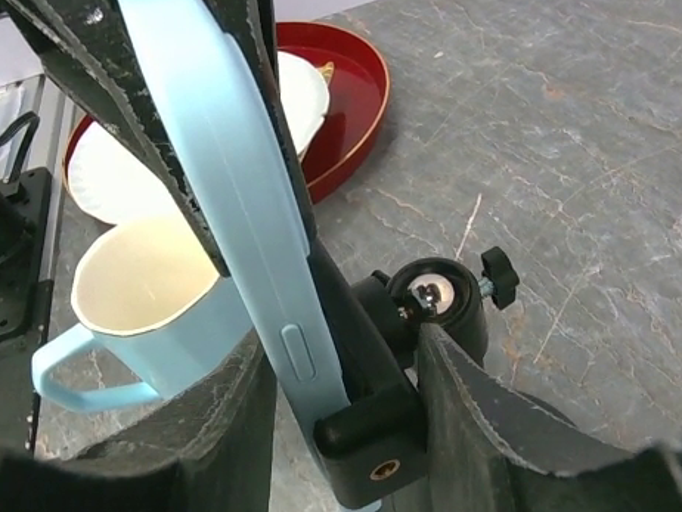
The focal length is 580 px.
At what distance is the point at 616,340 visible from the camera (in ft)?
1.07

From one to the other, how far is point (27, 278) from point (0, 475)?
476mm

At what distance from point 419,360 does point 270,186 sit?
71 millimetres

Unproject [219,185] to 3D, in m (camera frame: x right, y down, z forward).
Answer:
(-0.016, -0.010, 0.079)

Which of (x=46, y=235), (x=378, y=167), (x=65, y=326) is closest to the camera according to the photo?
(x=65, y=326)

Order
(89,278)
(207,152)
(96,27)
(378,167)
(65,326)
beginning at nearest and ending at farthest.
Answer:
1. (207,152)
2. (96,27)
3. (89,278)
4. (65,326)
5. (378,167)

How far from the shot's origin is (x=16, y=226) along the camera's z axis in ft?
1.55

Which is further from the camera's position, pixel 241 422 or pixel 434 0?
pixel 434 0

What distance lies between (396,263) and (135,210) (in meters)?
0.19

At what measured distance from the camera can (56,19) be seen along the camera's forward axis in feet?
0.32

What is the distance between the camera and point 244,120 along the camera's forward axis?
76mm

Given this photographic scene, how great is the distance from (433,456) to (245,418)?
43 mm

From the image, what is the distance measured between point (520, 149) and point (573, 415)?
0.730 ft

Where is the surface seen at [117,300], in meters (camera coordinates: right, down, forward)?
(-0.115, 0.023, 0.302)

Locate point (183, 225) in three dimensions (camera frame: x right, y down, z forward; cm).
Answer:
(-8.4, -1.7, 31.3)

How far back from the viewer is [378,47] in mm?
590

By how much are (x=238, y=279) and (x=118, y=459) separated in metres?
0.03

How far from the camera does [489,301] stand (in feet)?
1.19

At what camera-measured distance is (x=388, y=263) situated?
15.78 inches

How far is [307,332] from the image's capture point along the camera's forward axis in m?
0.10

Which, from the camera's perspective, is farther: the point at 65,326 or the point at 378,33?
the point at 378,33

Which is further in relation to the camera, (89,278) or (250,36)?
(89,278)

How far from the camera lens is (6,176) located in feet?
1.81
